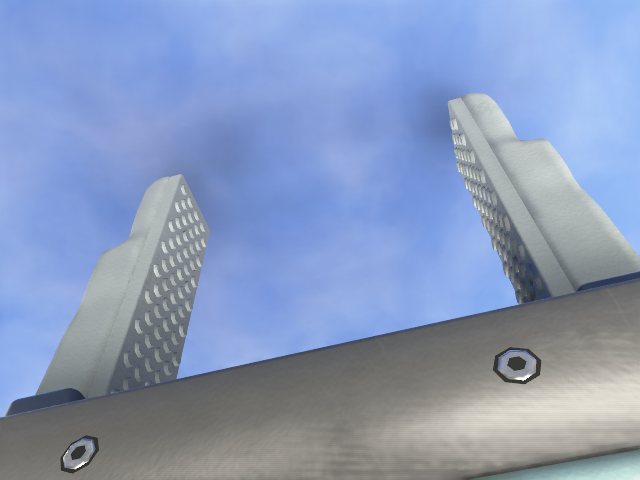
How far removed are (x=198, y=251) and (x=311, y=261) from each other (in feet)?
0.159

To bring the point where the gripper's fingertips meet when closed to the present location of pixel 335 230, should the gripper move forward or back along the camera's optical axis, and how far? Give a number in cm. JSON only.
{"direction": "forward", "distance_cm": 2.8}

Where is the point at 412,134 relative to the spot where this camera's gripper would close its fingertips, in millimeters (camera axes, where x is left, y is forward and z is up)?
(-26, 9, 11)

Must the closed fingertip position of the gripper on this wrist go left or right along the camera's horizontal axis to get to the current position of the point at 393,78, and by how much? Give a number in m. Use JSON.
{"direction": "right", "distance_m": 0.020}

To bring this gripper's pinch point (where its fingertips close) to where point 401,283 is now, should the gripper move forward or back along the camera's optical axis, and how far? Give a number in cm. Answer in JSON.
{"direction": "forward", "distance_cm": 4.2}

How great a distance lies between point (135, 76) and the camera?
14.9 cm

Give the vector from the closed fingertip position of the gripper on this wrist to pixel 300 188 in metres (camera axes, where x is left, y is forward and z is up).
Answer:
(0.006, 0.019, -0.003)

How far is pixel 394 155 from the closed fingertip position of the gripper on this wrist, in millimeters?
26

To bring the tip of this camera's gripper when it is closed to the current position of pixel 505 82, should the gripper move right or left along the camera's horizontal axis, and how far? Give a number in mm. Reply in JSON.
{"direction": "right", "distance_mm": 50}

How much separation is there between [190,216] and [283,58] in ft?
0.157

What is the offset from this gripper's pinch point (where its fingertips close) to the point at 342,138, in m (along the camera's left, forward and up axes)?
(-0.006, 0.009, 0.010)

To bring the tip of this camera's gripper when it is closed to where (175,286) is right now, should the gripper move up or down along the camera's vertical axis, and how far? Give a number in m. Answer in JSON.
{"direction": "down", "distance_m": 0.030}

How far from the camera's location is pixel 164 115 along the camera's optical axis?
6.11 inches

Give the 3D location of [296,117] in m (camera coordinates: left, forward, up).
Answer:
(0.007, 0.157, 0.034)

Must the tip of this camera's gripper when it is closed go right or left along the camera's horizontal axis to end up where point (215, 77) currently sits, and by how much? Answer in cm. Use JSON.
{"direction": "left", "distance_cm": 2.8}

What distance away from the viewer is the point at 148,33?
0.142m

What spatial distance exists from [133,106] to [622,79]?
133 mm

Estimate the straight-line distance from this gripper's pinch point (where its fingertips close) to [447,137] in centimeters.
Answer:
3.9

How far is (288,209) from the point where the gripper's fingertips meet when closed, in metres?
0.027

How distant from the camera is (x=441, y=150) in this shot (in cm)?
16.4
